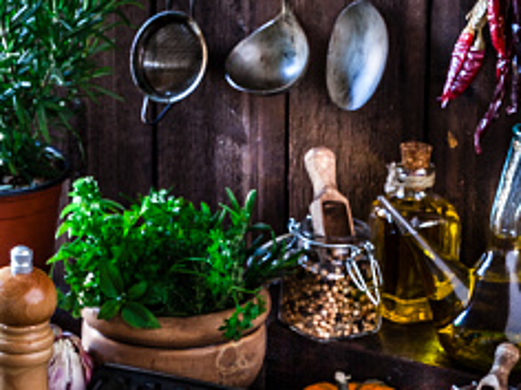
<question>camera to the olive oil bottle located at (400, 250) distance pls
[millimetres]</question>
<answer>1630 mm.</answer>
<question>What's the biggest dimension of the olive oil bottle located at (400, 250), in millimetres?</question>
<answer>130 mm.</answer>
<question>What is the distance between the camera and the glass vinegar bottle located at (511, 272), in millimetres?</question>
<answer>1545 mm.</answer>
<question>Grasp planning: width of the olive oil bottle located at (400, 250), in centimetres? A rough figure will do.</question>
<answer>6 cm.</answer>
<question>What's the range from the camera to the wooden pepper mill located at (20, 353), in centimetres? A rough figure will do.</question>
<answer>145 cm.</answer>
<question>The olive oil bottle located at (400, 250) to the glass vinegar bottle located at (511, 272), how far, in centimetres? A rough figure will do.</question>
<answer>11 cm.</answer>
